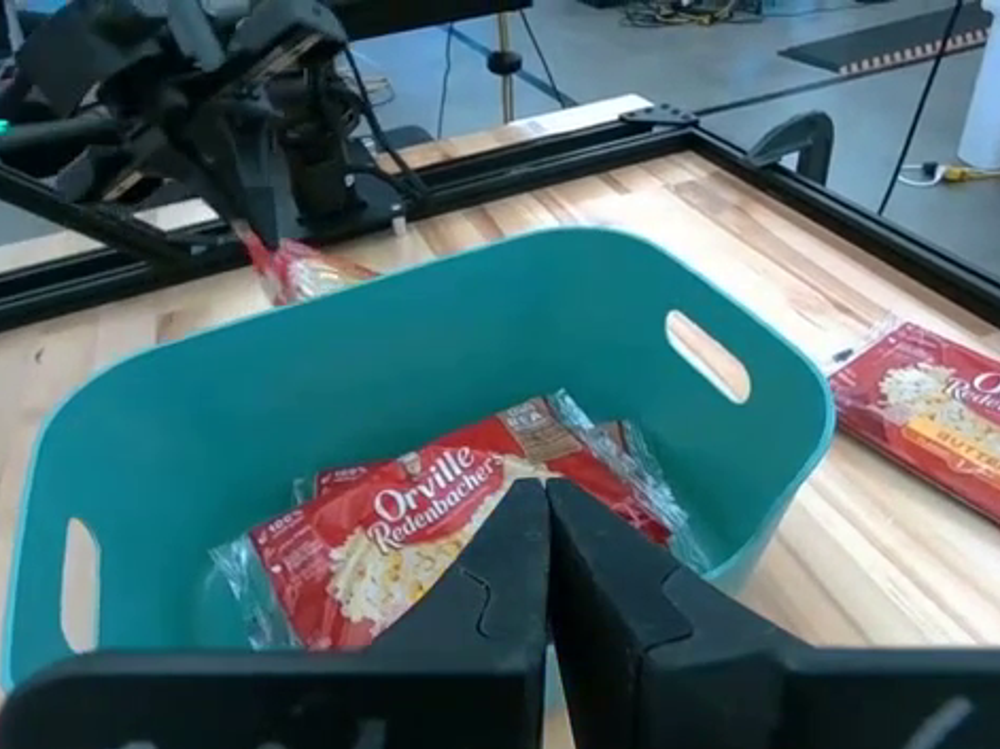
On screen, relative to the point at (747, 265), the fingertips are lower.
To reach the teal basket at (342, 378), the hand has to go left.
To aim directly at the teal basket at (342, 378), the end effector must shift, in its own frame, down.
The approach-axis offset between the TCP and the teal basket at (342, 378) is 8 inches.
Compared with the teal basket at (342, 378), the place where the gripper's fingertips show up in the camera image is lower.
